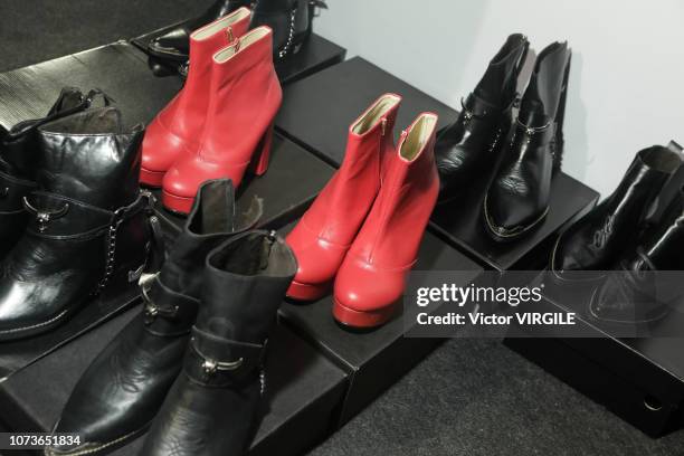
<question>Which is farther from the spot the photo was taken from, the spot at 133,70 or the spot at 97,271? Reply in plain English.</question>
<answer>Of the spot at 133,70 and the spot at 97,271, the camera is farther from the spot at 133,70.</answer>
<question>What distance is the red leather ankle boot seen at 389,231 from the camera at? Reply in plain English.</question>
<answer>The camera sees the red leather ankle boot seen at 389,231 at a depth of 1.37 m.</answer>
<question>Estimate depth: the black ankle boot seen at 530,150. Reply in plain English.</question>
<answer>The depth at the black ankle boot seen at 530,150 is 1.55 m.</answer>
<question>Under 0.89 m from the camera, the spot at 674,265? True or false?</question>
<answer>False.</answer>
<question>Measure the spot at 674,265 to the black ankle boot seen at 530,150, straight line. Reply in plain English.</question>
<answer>The distance separating the spot at 674,265 and the black ankle boot seen at 530,150 is roughly 0.23 m.</answer>
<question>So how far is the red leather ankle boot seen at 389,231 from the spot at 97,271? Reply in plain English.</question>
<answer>The vector from the red leather ankle boot seen at 389,231 to the spot at 97,271 has a length of 0.32 m.</answer>
